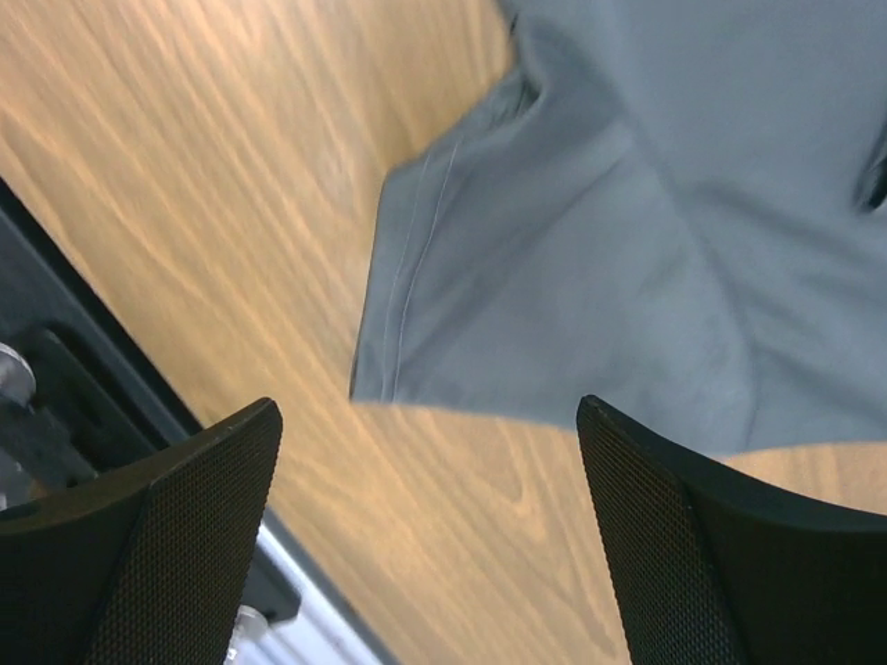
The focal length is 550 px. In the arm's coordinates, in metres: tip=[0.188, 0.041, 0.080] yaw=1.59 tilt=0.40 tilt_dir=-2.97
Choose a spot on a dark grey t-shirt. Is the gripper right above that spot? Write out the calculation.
Dark grey t-shirt: pixel (635, 232)
Spot straight below the gripper: (441, 308)
Error right in the picture ~ 0.069 m
Error up in the picture ~ 0.030 m
Picture right, in the arm's axes = (cos(yaw), sin(yaw)) = (cos(1.59), sin(1.59)) = (-0.019, 1.000)
Picture up, in the arm's axes = (-sin(yaw), cos(yaw)) = (-1.000, -0.019)
Move = error right * picture right + error up * picture up = 0.069 * (-0.019, 1.000) + 0.030 * (-1.000, -0.019) = (-0.031, 0.068) m
New position = tip + move = (0.188, 0.041) + (-0.031, 0.068) = (0.157, 0.109) m
Length of the move = sqrt((-0.031)**2 + 0.068**2) = 0.075 m
Lined up (within 0.02 m)? 0.075 >= 0.02, so no
